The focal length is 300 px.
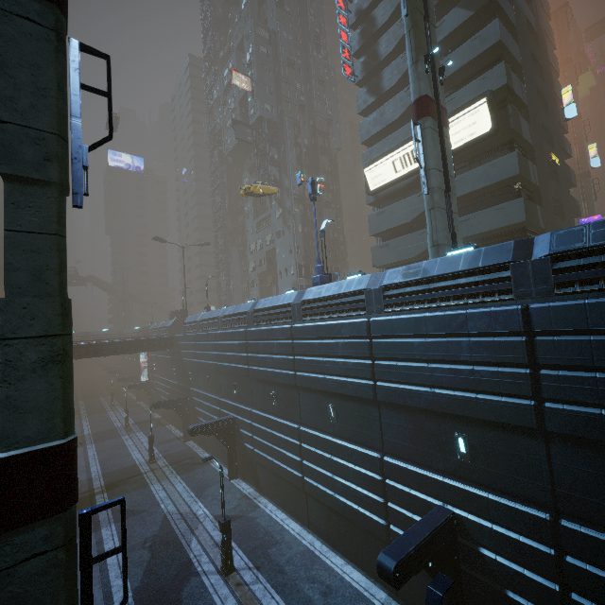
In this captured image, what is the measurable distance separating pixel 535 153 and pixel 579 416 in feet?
69.7

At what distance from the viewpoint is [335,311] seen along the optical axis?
53.4 ft

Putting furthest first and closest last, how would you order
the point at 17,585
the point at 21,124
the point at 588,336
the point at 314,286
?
1. the point at 314,286
2. the point at 588,336
3. the point at 21,124
4. the point at 17,585

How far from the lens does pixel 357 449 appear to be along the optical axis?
1423 cm

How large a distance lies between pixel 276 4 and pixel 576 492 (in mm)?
62798

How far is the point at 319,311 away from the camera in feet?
55.5

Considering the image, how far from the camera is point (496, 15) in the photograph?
20.8 m

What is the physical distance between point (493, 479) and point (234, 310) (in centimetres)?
2082

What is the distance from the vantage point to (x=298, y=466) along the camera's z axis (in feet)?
59.0

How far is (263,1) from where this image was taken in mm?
47438

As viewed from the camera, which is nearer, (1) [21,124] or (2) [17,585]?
(2) [17,585]

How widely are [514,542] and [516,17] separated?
32.7 meters

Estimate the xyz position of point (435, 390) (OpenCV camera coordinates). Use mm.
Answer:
(4909, 3267, 11180)

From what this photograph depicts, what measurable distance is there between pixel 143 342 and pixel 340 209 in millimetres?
35986

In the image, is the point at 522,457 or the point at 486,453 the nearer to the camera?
the point at 522,457

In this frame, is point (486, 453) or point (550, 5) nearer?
point (486, 453)

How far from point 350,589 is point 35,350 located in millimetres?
16101

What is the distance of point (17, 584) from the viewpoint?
4543 millimetres

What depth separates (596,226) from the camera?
836 cm

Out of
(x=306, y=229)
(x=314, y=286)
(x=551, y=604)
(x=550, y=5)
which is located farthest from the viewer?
(x=550, y=5)

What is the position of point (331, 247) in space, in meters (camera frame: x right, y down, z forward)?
(4.44, -8.52, 46.62)

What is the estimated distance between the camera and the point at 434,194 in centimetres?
1400

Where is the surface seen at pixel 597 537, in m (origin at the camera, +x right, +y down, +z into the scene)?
(7.58, 6.03, 7.76)
